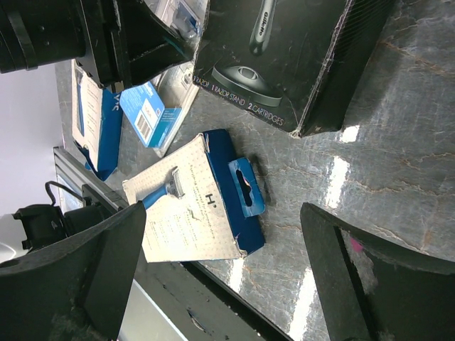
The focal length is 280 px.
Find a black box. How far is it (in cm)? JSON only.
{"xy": [286, 60], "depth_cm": 15.3}
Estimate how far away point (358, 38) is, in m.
0.14
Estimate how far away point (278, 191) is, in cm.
23.7
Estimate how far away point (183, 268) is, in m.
0.37
